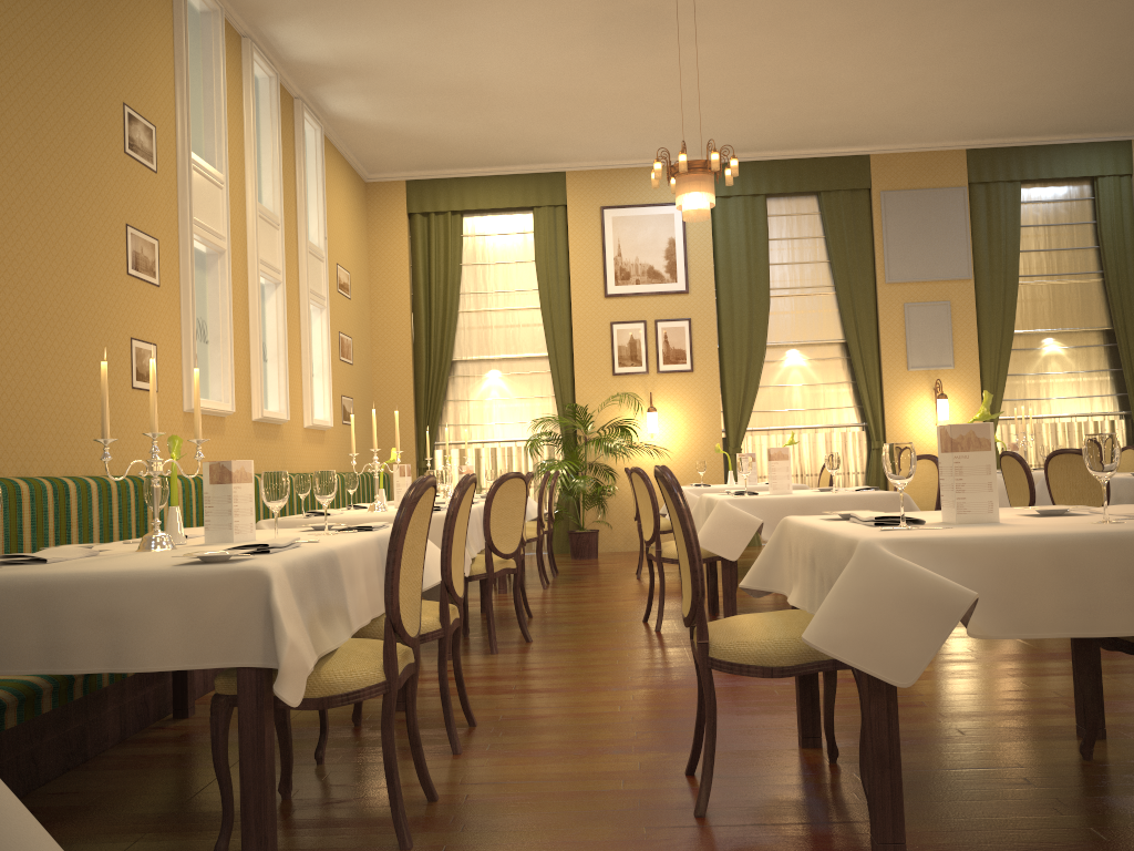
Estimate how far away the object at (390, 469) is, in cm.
594.5
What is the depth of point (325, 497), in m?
3.446
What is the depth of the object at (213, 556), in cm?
248.7
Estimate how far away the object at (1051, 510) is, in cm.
288.8
